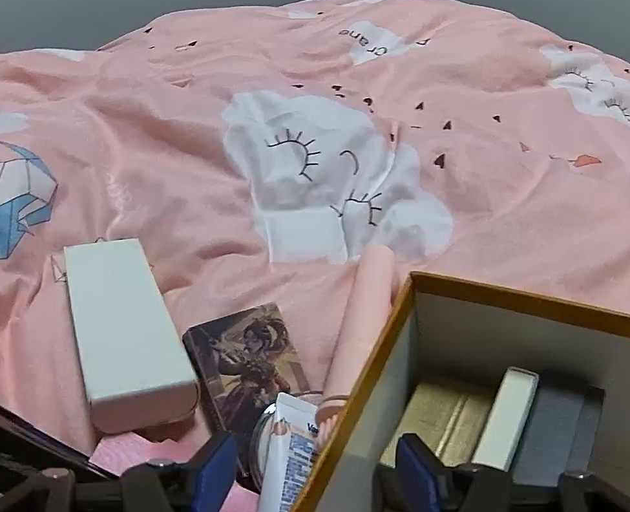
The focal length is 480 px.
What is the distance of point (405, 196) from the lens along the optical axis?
397mm

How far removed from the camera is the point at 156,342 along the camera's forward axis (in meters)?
0.268

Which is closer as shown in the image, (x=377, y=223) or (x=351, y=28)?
(x=377, y=223)

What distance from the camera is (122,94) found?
1.525 feet

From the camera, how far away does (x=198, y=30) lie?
0.741 meters

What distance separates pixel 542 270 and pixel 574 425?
14.6 centimetres

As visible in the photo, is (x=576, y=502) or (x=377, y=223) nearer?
(x=576, y=502)

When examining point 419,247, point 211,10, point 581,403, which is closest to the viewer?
point 581,403

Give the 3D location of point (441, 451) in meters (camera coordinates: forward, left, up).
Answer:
(0.204, -0.059, -0.089)

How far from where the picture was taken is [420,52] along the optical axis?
0.639 metres

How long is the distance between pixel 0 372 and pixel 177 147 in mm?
247

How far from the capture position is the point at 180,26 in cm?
74.8

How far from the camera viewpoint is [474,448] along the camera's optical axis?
7.62 inches

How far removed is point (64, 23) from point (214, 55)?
96.3 centimetres

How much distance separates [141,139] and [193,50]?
9.33 inches

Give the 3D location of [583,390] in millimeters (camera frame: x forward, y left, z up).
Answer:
(194, -125, -59)

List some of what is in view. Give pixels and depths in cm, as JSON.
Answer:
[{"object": "container", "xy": [616, 326], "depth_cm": 18.0}, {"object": "pink stick", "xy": [364, 313], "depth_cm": 30.1}]

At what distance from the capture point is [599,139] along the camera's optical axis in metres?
0.536
